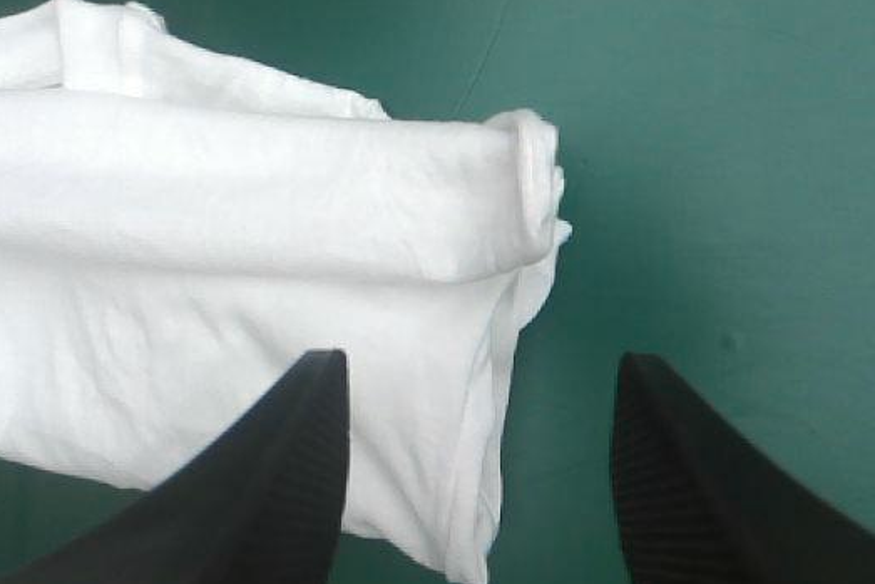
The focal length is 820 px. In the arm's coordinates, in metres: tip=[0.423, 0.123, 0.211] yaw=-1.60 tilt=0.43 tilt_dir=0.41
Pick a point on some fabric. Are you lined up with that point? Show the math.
Fabric: at (174, 216)
Going straight down, the gripper lands at: (555, 312)
Error right in the image ≈ -0.109 m
Error up in the image ≈ 0.027 m
Image right, in the arm's axes = (cos(yaw), sin(yaw)) = (cos(-1.60), sin(-1.60)) = (-0.029, -1.000)
Image up, in the arm's axes = (-sin(yaw), cos(yaw)) = (1.000, -0.029)
Move = error right × image right + error up × image up = -0.109 × (-0.029, -1.000) + 0.027 × (1.000, -0.029) = (0.030, 0.108) m
Target = tip + move = (0.423, 0.123) + (0.030, 0.108) = (0.453, 0.231) m
Distance to move = √(0.030² + 0.108²) = 0.112 m
Lined up (within 0.02 m)? 0.112 ≥ 0.02, so no
